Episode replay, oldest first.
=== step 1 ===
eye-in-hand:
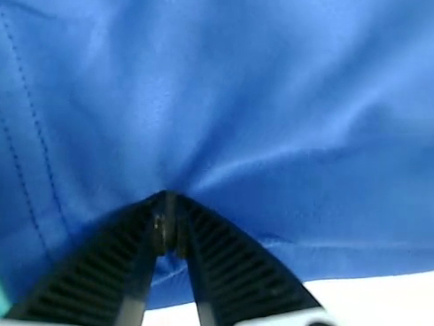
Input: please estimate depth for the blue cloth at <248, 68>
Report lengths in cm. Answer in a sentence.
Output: The camera is separated from the blue cloth at <248, 68> by 11 cm.
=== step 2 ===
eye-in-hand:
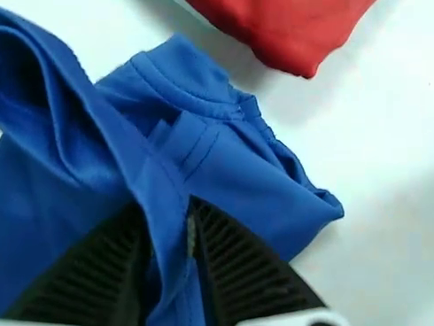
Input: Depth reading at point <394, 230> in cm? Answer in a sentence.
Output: From where the picture was taken, point <394, 230> is about 21 cm away.
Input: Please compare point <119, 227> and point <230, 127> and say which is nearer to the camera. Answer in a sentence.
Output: From the camera's viewpoint, the closer of point <119, 227> and point <230, 127> is point <119, 227>.
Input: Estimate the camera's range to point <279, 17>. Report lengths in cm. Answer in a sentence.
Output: Point <279, 17> is at a depth of 17 cm.
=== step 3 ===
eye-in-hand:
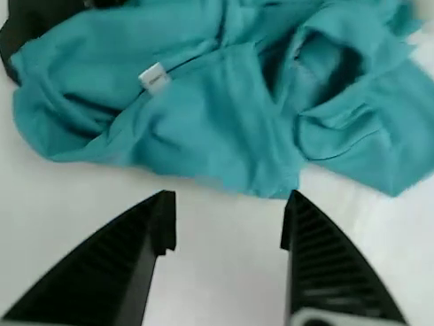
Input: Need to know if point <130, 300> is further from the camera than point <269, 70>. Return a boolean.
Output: false
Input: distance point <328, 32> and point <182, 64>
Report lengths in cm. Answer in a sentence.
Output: Measured point to point, point <328, 32> and point <182, 64> are 8 cm apart.
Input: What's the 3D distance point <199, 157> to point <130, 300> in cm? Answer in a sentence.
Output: From point <199, 157> to point <130, 300> it is 14 cm.
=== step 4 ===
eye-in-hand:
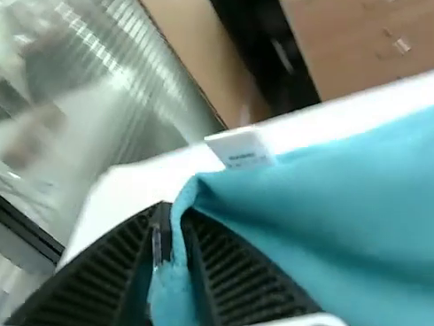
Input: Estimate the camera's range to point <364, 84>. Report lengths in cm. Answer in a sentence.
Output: From the viewpoint of this photo, point <364, 84> is 159 cm away.
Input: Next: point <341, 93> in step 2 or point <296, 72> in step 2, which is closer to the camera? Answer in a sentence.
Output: Between point <341, 93> in step 2 and point <296, 72> in step 2, the one more in the foreground is point <296, 72> in step 2.
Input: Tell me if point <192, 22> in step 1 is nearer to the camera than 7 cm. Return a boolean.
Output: false
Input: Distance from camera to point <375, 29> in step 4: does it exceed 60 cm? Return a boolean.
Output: true
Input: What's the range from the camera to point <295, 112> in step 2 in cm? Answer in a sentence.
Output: From the lens, point <295, 112> in step 2 is about 21 cm away.
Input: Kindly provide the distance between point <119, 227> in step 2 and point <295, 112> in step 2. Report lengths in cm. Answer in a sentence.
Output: The distance from point <119, 227> in step 2 to point <295, 112> in step 2 is 13 cm.
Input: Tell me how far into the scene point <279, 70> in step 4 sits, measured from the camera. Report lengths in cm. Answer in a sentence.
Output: Point <279, 70> in step 4 sits 238 cm from the camera.
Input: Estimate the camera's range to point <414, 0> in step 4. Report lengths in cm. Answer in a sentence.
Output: The estimated depth of point <414, 0> in step 4 from the camera is 133 cm.
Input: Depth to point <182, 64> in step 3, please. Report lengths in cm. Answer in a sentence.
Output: Seen from the camera, point <182, 64> in step 3 lies at a depth of 23 cm.
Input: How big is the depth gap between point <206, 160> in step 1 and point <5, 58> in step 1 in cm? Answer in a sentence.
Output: Taking point <5, 58> in step 1 as the reference, point <206, 160> in step 1 is farther away by 2 cm.
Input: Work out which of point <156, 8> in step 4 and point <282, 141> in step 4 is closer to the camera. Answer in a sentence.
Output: Of the two, point <156, 8> in step 4 and point <282, 141> in step 4, the one nearest the camera is point <282, 141> in step 4.
